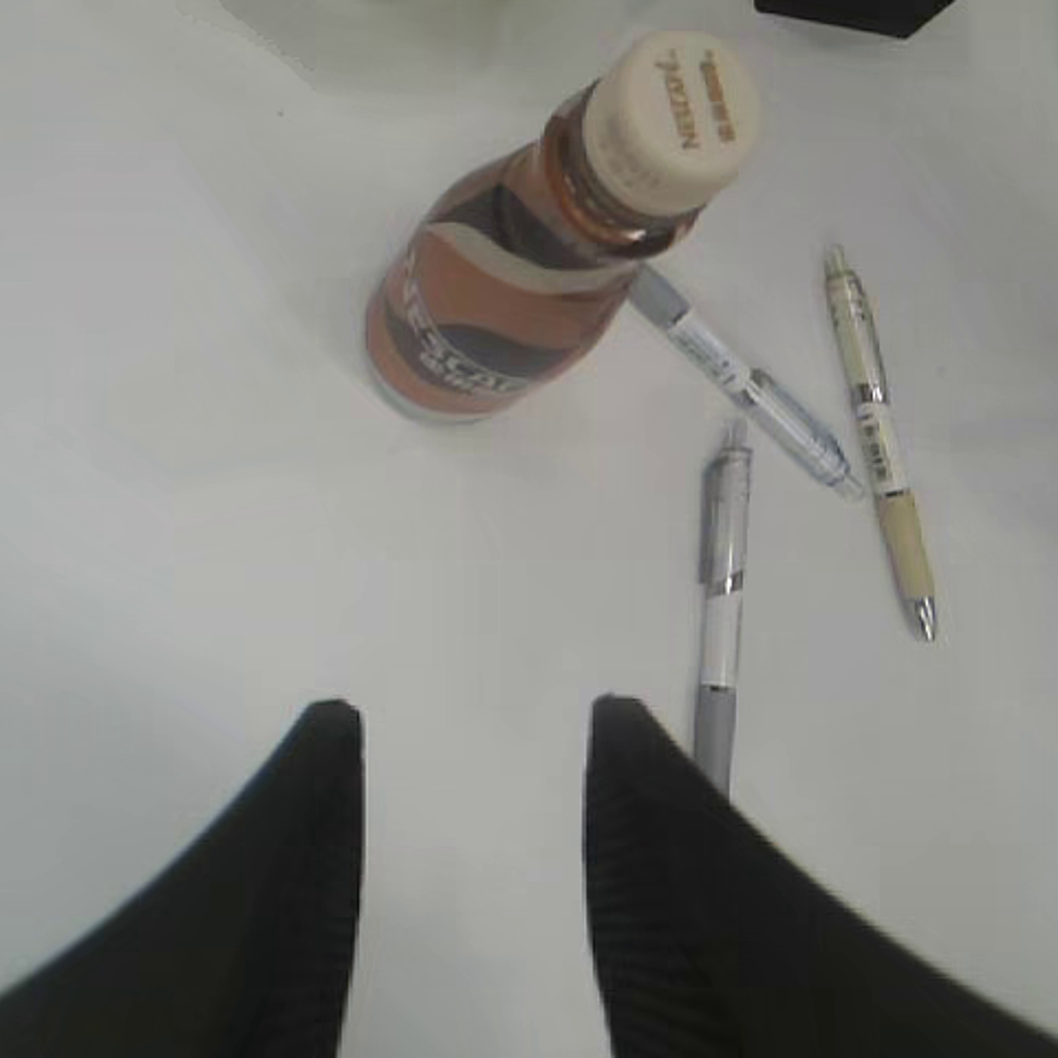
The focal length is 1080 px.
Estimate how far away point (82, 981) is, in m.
0.069
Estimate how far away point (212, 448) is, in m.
0.331
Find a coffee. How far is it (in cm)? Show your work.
Pixel: (523, 289)
Endpoints: (493, 160), (632, 299)
Span in the image = sqrt((632 - 493)^2 + (299 - 160)^2) = 197 px
Real span: about 4.7 cm
Depth = focal length * real span / span in the image = 1080 * 4.7 / 197 = 25.8 cm
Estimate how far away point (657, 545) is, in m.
0.374
